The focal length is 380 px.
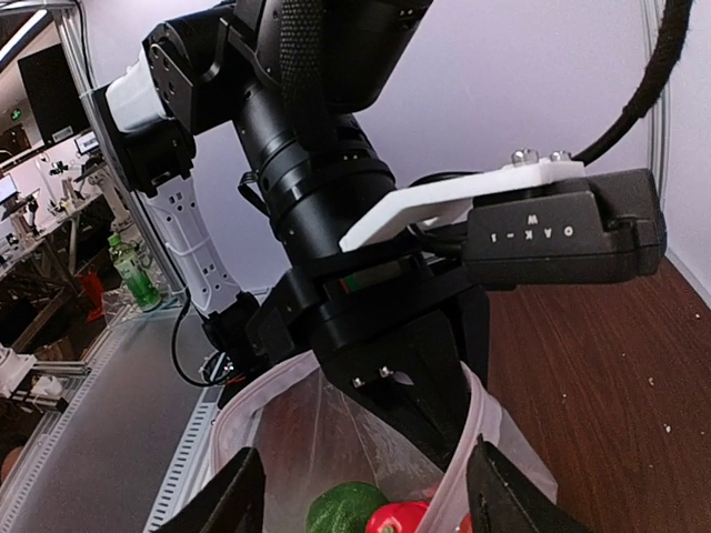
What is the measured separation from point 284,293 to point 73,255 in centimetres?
379.8

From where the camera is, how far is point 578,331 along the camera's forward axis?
0.472m

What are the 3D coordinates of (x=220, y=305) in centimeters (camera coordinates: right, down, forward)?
(-18.9, 5.6, 48.2)

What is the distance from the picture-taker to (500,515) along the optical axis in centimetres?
6.7

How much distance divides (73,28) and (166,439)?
770 millimetres

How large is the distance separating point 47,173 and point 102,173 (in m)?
2.734

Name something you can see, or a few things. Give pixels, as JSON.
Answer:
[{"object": "zip-top bag", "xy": [301, 434]}]

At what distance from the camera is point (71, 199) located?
277.1 centimetres

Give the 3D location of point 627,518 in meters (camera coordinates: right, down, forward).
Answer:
(0.263, 0.251, 0.248)

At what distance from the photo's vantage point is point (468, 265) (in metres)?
0.097

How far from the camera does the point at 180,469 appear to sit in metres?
0.439

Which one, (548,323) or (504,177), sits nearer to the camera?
(504,177)

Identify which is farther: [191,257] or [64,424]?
[64,424]

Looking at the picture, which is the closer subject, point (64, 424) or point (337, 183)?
point (337, 183)

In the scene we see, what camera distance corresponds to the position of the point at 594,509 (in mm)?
271

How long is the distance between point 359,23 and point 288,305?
0.298ft

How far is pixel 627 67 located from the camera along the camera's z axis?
0.462 metres

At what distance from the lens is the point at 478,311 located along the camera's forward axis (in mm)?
139
